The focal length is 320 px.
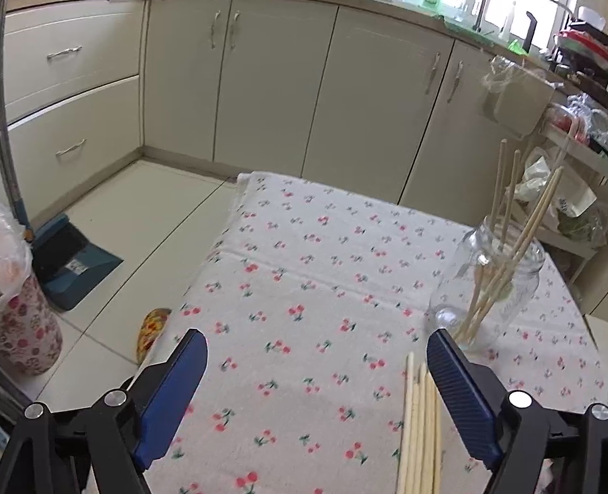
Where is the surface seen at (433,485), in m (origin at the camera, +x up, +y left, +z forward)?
(-0.171, -0.091, 0.167)

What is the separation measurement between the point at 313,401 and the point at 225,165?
1.162m

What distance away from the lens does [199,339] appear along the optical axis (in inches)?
4.44

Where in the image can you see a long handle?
[0, 101]

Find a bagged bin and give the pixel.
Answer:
(2,294)

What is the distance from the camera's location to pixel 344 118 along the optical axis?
39.60 inches

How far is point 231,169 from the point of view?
1.242 m

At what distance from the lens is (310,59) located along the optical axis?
910 millimetres

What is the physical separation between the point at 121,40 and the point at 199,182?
67.7cm

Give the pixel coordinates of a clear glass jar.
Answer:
(494,292)

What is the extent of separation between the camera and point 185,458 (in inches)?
6.27

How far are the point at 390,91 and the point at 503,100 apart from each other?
361 millimetres

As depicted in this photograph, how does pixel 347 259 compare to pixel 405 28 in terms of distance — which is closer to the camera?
pixel 347 259

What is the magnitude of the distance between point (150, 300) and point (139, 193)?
21.07 inches

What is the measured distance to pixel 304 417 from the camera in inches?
7.99

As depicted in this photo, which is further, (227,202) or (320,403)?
(227,202)

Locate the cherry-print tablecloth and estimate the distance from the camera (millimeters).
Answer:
(318,325), 272 millimeters

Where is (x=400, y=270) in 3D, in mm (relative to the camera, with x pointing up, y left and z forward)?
(-27, -110, 355)

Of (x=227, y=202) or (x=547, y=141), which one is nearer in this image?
(x=547, y=141)

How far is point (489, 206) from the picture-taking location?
1001 millimetres

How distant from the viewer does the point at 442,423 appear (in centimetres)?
21.0
